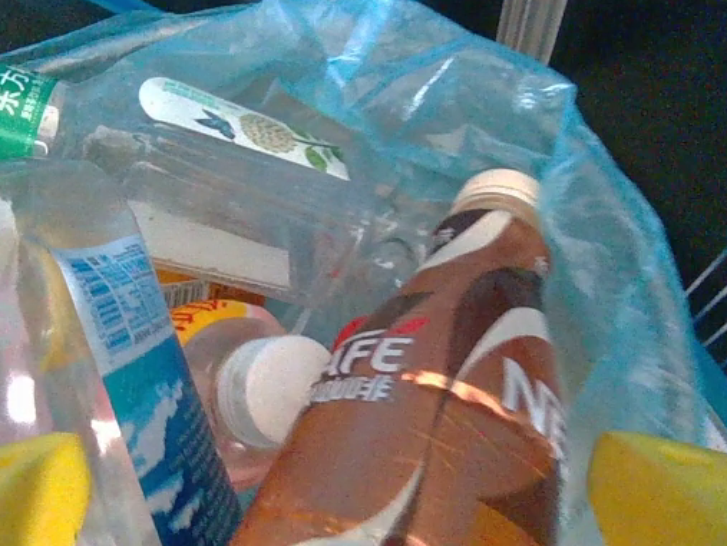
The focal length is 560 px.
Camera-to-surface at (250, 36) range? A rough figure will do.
Approximately 207mm.
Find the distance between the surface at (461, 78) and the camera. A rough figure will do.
Approximately 186mm.
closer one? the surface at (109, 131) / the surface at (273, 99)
The surface at (109, 131).
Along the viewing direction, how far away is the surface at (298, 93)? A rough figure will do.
Approximately 208mm.
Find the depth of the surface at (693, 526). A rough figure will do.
Approximately 72mm.
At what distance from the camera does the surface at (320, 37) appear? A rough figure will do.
Approximately 205mm.
